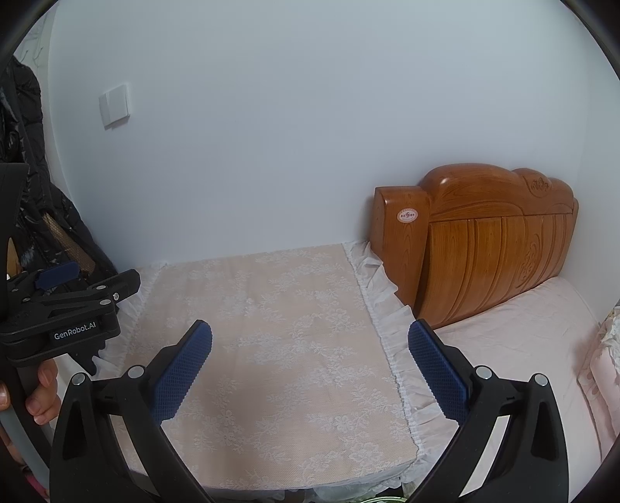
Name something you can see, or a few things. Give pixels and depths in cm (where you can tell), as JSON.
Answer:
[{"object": "carved wooden headboard", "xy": [484, 240], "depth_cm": 60.5}, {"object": "pink bed", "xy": [523, 348]}]

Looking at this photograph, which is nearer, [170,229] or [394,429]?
[394,429]

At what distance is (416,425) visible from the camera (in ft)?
0.94

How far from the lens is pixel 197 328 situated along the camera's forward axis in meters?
0.10

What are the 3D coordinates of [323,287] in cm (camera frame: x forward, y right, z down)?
(56.4, 3.6, 7.7)

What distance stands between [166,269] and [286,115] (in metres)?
0.54

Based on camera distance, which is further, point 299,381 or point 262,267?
point 262,267

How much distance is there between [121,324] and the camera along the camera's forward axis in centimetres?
45.6

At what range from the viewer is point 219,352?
0.43 metres

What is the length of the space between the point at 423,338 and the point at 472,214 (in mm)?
672

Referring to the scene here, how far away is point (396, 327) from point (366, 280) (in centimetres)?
14.9

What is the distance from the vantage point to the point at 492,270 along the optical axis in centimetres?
65.1

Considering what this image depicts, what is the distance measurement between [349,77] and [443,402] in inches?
22.79

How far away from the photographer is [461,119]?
0.50m

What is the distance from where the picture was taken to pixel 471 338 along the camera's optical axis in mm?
711

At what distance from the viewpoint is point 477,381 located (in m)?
0.06

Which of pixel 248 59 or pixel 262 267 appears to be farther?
pixel 262 267

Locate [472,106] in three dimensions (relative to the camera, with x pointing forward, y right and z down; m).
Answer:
(0.469, 0.474, -0.428)
